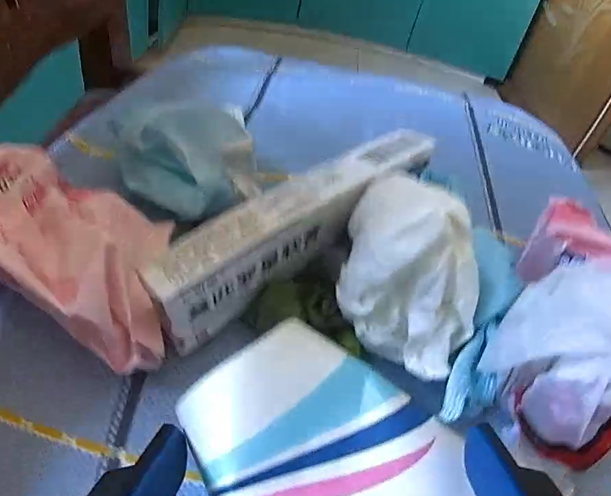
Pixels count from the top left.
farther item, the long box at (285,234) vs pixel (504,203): Pixel (504,203)
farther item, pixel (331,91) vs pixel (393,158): Pixel (331,91)
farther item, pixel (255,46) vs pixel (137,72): Pixel (255,46)
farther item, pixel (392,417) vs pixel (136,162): Pixel (136,162)
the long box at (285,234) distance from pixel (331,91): 20.6 centimetres
